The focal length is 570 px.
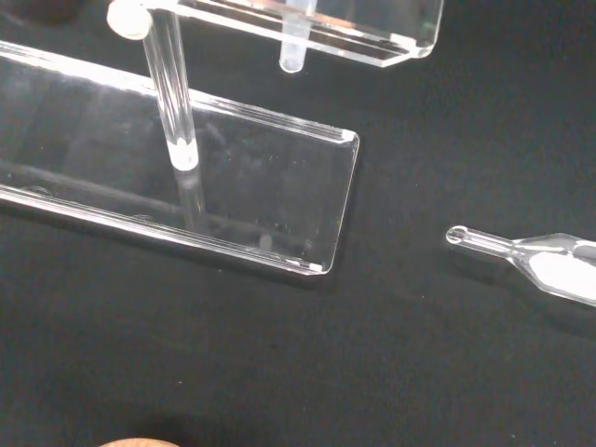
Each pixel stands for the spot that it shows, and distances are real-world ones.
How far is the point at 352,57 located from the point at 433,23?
0.025 metres

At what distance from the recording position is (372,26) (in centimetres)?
16.5

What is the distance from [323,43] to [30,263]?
0.730ft

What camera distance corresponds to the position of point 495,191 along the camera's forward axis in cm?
35.9

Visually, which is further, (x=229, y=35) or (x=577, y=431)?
(x=229, y=35)

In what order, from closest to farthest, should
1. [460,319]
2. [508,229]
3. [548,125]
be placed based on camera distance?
1. [460,319]
2. [508,229]
3. [548,125]

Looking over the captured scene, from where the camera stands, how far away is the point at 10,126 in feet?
1.111

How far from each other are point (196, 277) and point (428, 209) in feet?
0.477

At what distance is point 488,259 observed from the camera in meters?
0.341

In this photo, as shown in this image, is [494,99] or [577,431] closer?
[577,431]

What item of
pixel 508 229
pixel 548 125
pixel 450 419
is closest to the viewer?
pixel 450 419

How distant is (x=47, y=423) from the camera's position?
28.3 centimetres

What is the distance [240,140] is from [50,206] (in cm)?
11.5

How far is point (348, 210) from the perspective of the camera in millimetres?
343

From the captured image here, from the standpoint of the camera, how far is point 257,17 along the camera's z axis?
166 mm

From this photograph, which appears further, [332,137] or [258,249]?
[332,137]

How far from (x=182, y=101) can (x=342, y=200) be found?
0.116 metres

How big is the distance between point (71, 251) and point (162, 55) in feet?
0.439

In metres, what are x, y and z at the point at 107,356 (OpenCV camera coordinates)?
(-0.100, 0.069, 0.297)

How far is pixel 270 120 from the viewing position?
1.179 ft

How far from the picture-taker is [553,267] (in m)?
0.332

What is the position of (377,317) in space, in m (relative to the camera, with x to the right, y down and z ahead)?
(0.043, 0.052, 0.320)

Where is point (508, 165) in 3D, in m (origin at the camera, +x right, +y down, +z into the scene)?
(0.133, -0.038, 0.366)
